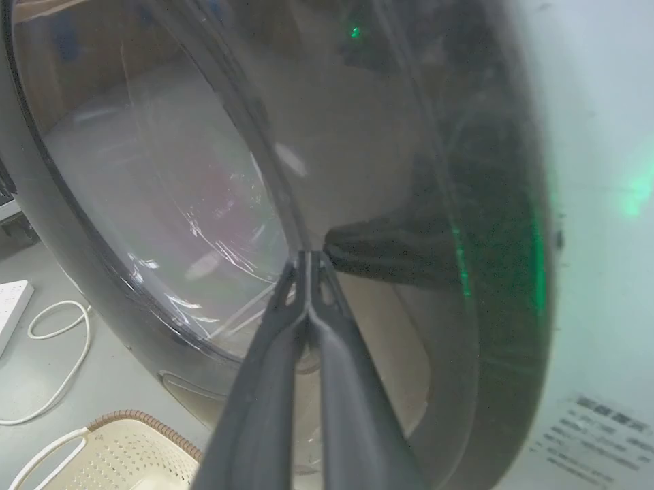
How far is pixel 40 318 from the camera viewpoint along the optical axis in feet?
2.46

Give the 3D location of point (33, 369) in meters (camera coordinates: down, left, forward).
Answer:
(0.264, 0.620, 0.641)

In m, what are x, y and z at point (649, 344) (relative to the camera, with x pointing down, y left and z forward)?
(0.027, -0.086, 0.091)

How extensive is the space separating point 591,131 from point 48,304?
3.482ft

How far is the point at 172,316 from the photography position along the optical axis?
337 millimetres

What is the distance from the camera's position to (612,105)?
7.1cm

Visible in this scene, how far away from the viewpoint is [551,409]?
0.12 meters

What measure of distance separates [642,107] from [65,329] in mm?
964

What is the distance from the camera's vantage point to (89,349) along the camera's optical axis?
0.68 meters

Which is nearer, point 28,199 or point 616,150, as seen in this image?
point 616,150

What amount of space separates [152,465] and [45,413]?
270 millimetres

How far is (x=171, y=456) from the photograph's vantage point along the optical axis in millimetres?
458

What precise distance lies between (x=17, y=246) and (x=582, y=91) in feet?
4.53

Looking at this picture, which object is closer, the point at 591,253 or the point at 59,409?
the point at 591,253

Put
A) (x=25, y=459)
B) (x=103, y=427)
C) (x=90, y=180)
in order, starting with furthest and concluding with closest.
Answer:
(x=25, y=459), (x=103, y=427), (x=90, y=180)

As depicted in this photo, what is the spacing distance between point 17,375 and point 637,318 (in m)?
0.94

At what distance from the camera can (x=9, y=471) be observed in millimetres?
494

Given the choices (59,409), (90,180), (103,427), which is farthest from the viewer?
(59,409)

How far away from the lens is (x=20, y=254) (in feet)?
3.09

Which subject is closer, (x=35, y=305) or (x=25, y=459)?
(x=25, y=459)

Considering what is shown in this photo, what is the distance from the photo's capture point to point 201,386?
1.021ft

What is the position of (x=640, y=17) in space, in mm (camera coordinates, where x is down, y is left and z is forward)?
(-44, -60, 63)

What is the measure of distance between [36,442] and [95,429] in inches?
10.06
